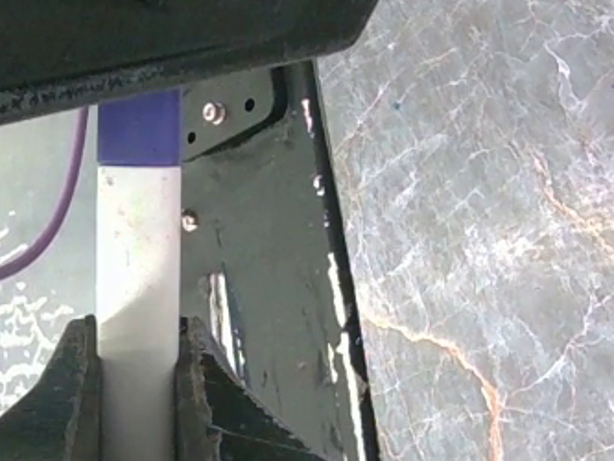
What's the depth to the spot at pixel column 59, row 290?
18.1 inches

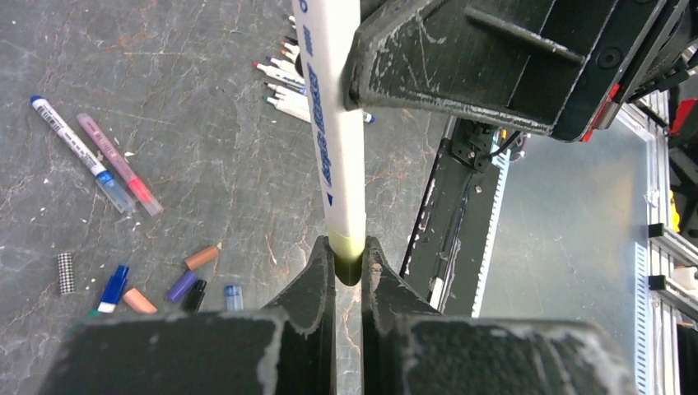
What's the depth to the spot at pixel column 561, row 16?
4.2 inches

